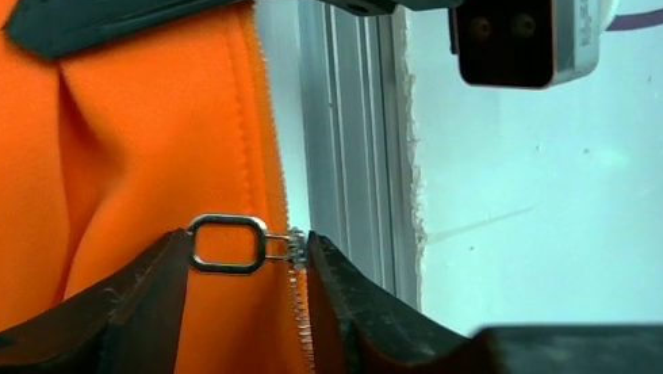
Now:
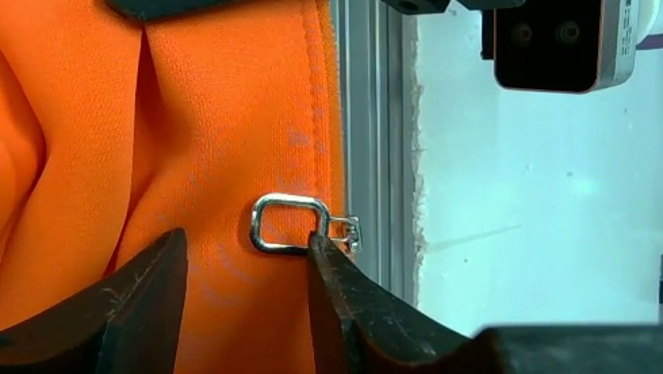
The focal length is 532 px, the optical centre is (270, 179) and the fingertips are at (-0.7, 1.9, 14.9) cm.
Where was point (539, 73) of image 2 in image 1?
[501, 69]
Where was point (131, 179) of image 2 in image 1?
[68, 211]
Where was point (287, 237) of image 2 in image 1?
[224, 256]
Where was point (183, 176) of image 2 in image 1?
[120, 203]
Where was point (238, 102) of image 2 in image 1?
[165, 128]
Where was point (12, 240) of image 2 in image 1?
out of view
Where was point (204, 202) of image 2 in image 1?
[145, 226]
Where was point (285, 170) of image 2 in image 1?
[218, 190]
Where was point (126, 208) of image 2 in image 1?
[66, 239]
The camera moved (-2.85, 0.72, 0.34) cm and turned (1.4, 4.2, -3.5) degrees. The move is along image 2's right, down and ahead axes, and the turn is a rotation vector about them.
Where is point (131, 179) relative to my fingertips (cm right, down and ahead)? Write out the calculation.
Same point in image 1: (68, 211)
Lens distortion: small
Corrected for the turn = (68, 211) rotated by (-1.4, -4.2, 3.5) degrees = (20, 211)
Parallax in x = 20 - 131 = -111 px
Pixels from centre = 20 - 270 = -250 px
Depth = (focal length * move right - pixels from centre * move ahead) / parallax = (532 * (-2.85) - (-250) * 0.34) / (-111) = (-1516.2 - (-85)) / (-111) = -1431.2 / (-111) = 12.9 cm
Right of the camera = (x - centre x) * depth / focal length = (131 - 270) * 12.9 / 532 = -3.4 cm
Down from the camera = (y - centre y) * depth / focal length = (179 - 179) * 12.9 / 532 = 0.0 cm
From the fingertips = (right, down, depth) - fingertips = (-3.4, 0.0, 12.9) - (-0.7, 1.9, 14.9) = (-2.7, -1.9, -2.0) cm
Would closing now pinch that exact spot? no
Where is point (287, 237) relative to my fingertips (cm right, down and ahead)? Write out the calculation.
Same point in image 1: (224, 256)
Lens distortion: small
Corrected for the turn = (224, 256) rotated by (-1.4, -4.2, 3.5) degrees = (179, 266)
Parallax in x = 179 - 287 = -108 px
Pixels from centre = 179 - 270 = -91 px
Depth = (focal length * move right - pixels from centre * move ahead) / parallax = (532 * (-2.85) - (-91) * 0.34) / (-108) = (-1516.2 - (-30.94)) / (-108) = -1485.26 / (-108) = 13.8 cm
Right of the camera = (x - centre x) * depth / focal length = (287 - 270) * 13.8 / 532 = 0.4 cm
Down from the camera = (y - centre y) * depth / focal length = (237 - 179) * 13.8 / 532 = 1.5 cm
From the fingertips = (right, down, depth) - fingertips = (0.4, 1.5, 13.8) - (-0.7, 1.9, 14.9) = (1.1, -0.4, -1.1) cm
Would closing now pinch that exact spot? maybe
